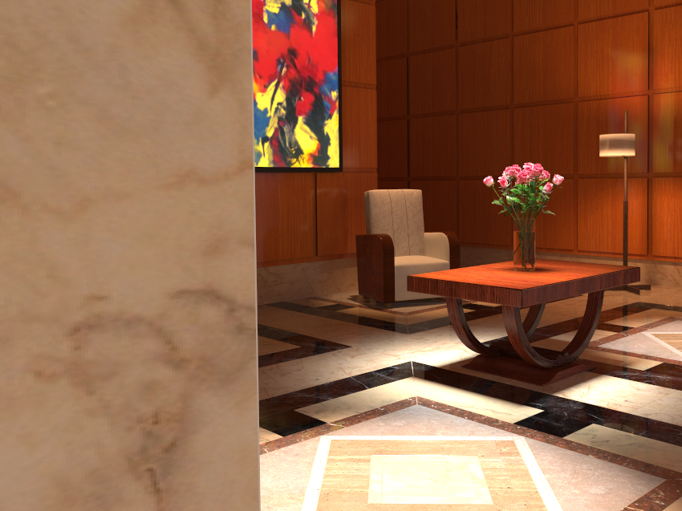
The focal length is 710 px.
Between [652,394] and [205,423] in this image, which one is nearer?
[205,423]

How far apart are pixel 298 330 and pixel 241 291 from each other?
4792mm

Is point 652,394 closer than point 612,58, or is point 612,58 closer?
point 652,394

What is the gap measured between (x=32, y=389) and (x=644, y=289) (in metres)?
6.98

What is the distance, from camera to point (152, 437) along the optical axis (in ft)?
0.87

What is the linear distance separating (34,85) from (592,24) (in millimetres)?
7710

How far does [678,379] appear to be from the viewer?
368 cm

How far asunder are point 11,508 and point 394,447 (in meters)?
2.69

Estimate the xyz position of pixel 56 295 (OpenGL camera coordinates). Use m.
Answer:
(-0.09, -0.01, -0.24)

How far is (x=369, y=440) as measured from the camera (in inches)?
114

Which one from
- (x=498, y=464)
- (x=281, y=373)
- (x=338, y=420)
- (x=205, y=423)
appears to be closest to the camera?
(x=205, y=423)

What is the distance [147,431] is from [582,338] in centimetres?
396

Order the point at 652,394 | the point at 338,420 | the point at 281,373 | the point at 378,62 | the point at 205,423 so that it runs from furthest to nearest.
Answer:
the point at 378,62 → the point at 281,373 → the point at 652,394 → the point at 338,420 → the point at 205,423

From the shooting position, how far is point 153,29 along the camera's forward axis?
0.84ft

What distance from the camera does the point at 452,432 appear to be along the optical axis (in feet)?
9.72

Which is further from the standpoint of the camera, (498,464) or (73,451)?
(498,464)

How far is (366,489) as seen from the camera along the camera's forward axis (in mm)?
2443

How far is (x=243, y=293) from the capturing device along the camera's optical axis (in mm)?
289

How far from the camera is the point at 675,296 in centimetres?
621

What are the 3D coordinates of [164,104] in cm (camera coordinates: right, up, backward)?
(-6, 6, -26)

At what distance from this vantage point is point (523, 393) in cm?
348

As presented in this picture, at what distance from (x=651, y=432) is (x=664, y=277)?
4362 millimetres

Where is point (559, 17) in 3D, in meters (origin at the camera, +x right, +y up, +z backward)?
(2.32, 2.53, -7.36)
